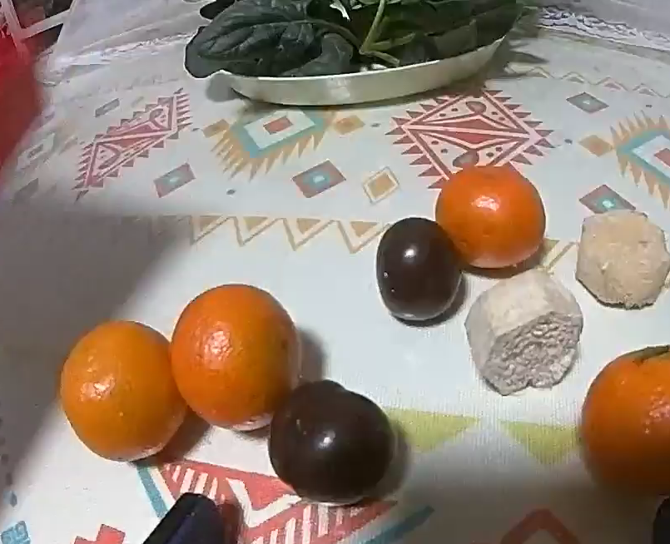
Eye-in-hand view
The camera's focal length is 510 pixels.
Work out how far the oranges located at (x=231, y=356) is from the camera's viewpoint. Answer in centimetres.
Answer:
11.1 cm
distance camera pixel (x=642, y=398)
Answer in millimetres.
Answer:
85 mm
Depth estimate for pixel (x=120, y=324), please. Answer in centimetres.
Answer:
12.3 cm
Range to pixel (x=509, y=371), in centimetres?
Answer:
11.7 cm
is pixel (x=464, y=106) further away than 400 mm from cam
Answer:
No
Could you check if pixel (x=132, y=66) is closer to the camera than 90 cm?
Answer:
Yes
